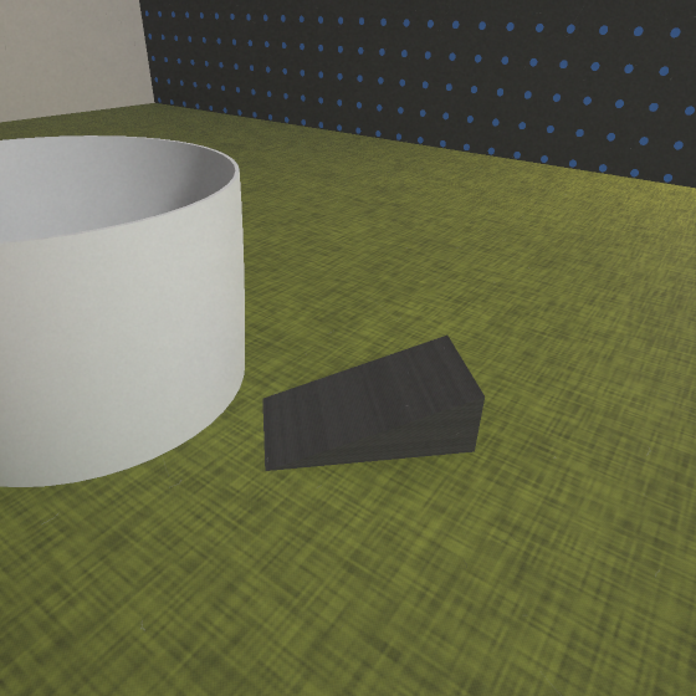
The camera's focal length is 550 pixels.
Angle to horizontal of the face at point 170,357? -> About 87 deg
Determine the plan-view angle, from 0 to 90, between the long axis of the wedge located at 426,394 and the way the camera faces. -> About 80 deg
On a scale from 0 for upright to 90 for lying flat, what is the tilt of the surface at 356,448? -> About 1 deg
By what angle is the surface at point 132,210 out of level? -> About 87 deg
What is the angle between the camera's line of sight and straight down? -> About 58 deg
